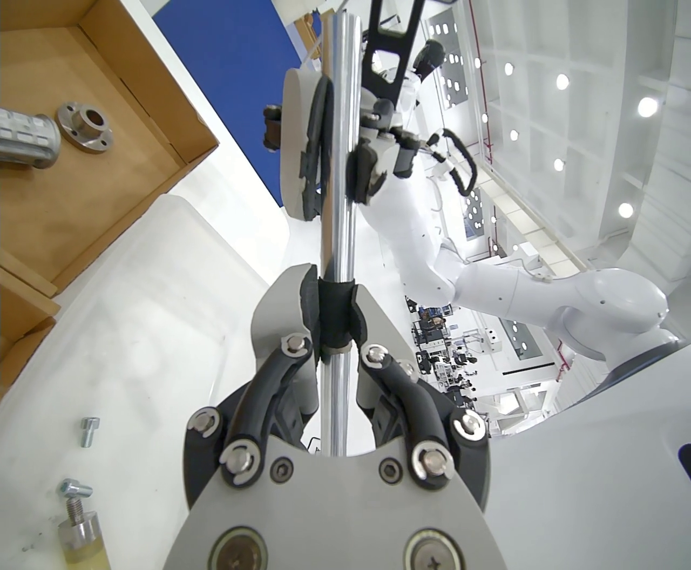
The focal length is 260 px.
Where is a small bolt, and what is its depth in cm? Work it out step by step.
Location: (89, 431)
Edges: (90, 416), (90, 447)
Span in pixels = 447 - 416 = 31 px
Real span ≈ 2.3 cm
Depth = focal length * real span / span in pixels = 260 * 2.3 / 31 = 19.3 cm
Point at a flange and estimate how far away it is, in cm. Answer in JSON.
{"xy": [84, 126], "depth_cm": 23.7}
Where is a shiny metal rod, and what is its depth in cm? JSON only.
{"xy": [341, 249], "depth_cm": 12.1}
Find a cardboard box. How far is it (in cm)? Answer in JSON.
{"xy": [135, 123], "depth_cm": 32.0}
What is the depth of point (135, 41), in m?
0.289
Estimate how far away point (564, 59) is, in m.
3.758
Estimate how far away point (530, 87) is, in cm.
464.6
